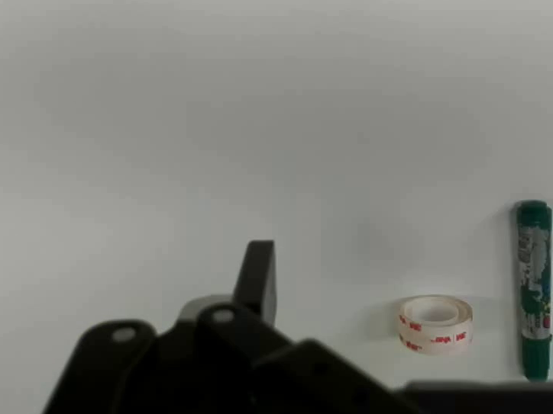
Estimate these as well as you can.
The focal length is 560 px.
depth reading for pixel (x=267, y=163) (inches) = 13
pixel (x=360, y=140) distance from lens (inches) = 13
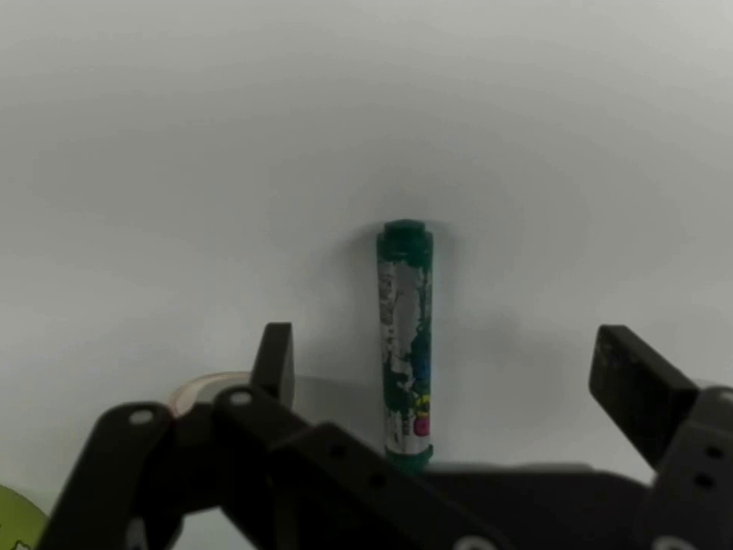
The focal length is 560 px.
depth reading for pixel (x=324, y=303) (inches) = 8
the marker located at (x=406, y=337) distance from lens (inches) = 8
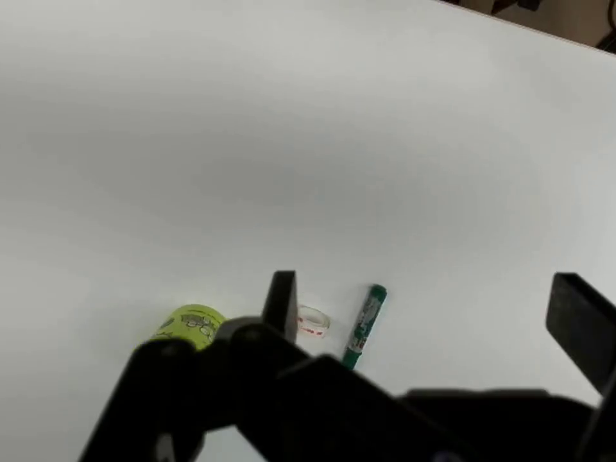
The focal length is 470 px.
depth reading for the cup located at (x=190, y=323) (inches) = 21
pixel (x=149, y=167) distance from lens (inches) = 21
